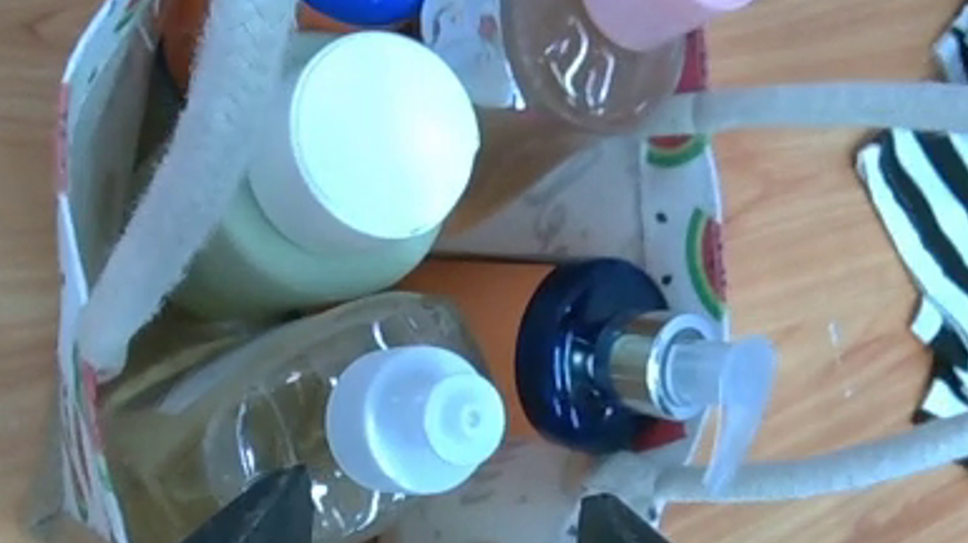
Please say if the cream-capped bottle located at (375, 139) is on the left or right of the tool. -> left
What is the depth gap between the gripper fingertips and the cream-capped bottle located at (375, 139), along the approach direction only? Measure in inches. -> 4.0 inches
